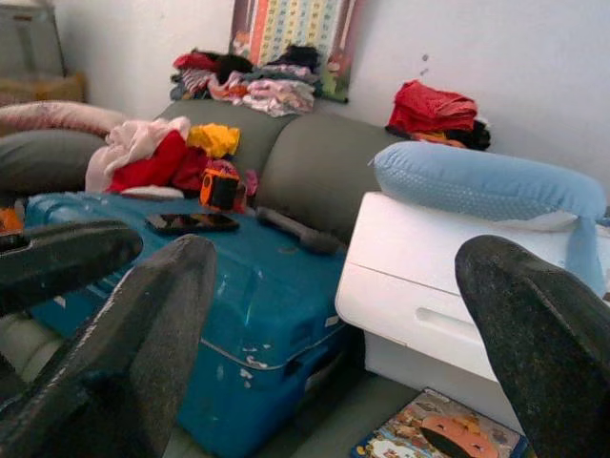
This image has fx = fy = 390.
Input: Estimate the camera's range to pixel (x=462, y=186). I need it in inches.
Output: About 18.3 inches.
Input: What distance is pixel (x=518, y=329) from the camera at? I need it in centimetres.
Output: About 7.5 centimetres.
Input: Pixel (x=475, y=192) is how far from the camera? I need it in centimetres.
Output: About 45.9 centimetres.
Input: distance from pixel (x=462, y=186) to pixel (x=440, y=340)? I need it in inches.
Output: About 8.0 inches.
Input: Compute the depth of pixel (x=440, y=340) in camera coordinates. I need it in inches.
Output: About 19.9 inches.
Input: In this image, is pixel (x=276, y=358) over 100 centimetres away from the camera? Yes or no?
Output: No.
